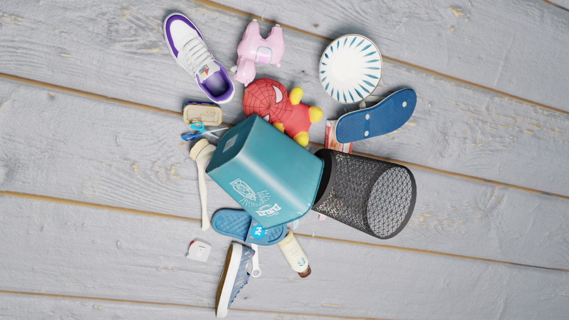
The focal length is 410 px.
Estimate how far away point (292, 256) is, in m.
1.19
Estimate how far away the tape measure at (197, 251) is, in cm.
115.9
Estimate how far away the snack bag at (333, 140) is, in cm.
115.7
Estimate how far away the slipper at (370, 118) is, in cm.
114.5
